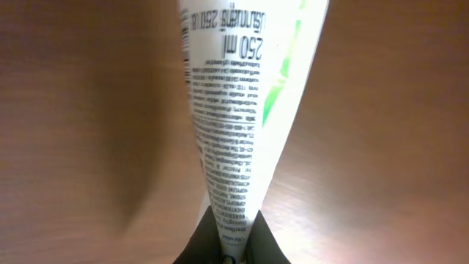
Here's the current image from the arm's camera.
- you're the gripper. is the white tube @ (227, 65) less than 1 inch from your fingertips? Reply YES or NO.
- NO.
